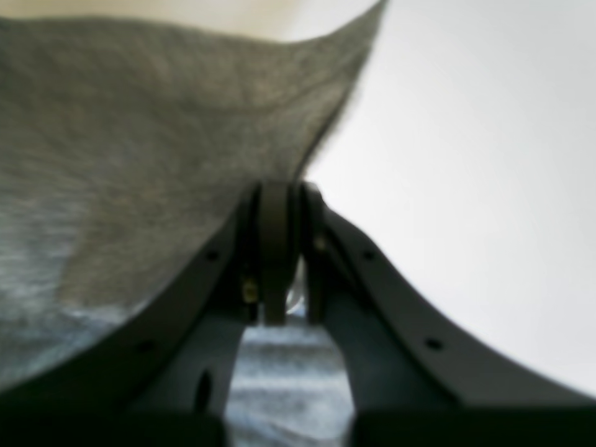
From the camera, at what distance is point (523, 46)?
0.157 metres

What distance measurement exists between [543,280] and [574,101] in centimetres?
9.3

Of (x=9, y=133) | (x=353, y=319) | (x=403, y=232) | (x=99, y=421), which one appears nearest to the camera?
(x=99, y=421)

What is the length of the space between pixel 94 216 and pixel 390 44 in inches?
5.65

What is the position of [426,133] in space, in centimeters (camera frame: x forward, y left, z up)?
(16.2, -6.1, 4.2)

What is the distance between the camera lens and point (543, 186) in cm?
17.6

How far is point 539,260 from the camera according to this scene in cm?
18.4

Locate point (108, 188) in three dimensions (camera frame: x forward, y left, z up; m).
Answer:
(0.131, 0.074, 0.014)

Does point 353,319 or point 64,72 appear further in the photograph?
point 64,72

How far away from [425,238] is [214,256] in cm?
12.3

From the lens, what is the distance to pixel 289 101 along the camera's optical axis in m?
0.138

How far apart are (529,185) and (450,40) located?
0.083m

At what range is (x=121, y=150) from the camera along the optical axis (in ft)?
0.429

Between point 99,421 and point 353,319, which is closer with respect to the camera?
point 99,421

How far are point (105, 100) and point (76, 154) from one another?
0.023 metres

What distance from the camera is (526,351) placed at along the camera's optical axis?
0.195 metres

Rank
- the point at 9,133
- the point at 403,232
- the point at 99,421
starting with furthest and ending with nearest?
1. the point at 403,232
2. the point at 9,133
3. the point at 99,421

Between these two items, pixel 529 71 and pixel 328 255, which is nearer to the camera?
pixel 328 255

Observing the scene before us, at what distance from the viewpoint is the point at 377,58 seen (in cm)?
15.1

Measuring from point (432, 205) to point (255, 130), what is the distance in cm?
9.5

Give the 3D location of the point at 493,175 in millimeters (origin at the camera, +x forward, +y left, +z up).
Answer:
(171, -98, 24)

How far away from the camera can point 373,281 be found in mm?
74

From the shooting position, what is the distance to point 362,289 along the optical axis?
7.3cm
